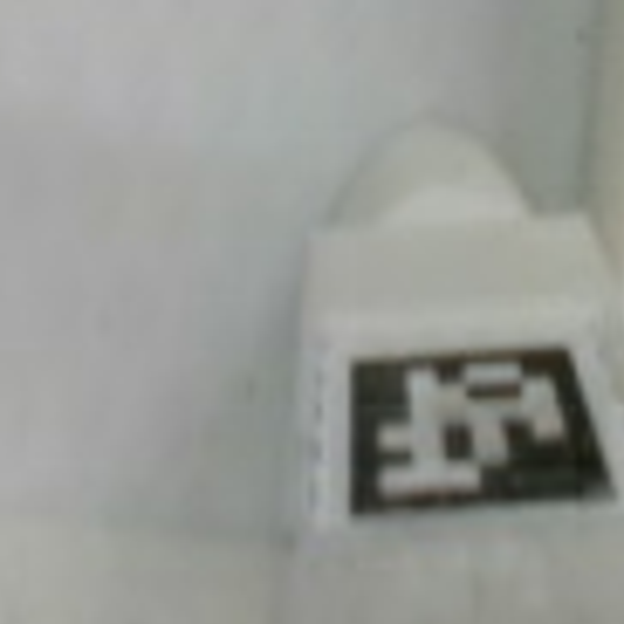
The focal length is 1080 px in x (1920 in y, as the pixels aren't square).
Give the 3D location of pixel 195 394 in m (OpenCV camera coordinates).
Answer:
(-0.016, 0.006, 0.153)

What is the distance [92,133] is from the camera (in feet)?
0.486

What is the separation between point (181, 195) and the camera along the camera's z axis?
0.149m

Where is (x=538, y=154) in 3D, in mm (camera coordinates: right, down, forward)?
(31, -12, 146)

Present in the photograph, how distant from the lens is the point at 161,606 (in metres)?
0.144

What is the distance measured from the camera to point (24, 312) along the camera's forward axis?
0.152 metres

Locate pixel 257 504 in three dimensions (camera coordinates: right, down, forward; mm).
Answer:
(-8, 15, 155)

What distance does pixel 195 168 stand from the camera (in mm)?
149

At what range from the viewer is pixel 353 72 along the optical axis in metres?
0.146

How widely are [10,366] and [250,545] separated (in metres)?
0.035

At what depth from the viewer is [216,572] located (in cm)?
15.1

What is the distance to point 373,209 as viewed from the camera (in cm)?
13.7

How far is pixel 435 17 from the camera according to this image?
14.4 centimetres

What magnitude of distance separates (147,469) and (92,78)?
31mm
